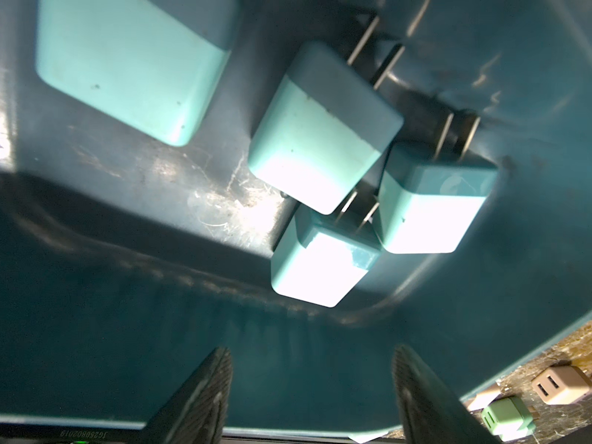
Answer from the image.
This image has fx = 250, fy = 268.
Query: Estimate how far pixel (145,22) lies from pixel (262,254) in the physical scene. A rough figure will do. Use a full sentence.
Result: Between pixel (262,254) and pixel (145,22), the distance is 10 centimeters.
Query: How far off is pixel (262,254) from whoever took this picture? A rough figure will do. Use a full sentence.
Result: Looking through the camera, pixel (262,254) is about 14 centimeters away.
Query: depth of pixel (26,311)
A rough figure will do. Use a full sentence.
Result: Measured from the camera, pixel (26,311) is 10 centimeters away.
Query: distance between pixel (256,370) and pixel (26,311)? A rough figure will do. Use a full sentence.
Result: A string stretched from pixel (256,370) to pixel (26,311) would measure 10 centimeters.
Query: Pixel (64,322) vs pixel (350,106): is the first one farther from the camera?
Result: yes
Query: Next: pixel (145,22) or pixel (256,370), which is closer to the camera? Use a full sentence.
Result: Between pixel (145,22) and pixel (256,370), the lens is nearest to pixel (145,22).
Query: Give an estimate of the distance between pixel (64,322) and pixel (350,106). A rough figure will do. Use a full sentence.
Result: distance from pixel (64,322) to pixel (350,106) is roughly 14 centimeters
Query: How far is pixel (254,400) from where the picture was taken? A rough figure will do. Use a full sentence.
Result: The camera sees pixel (254,400) at a depth of 12 centimeters.
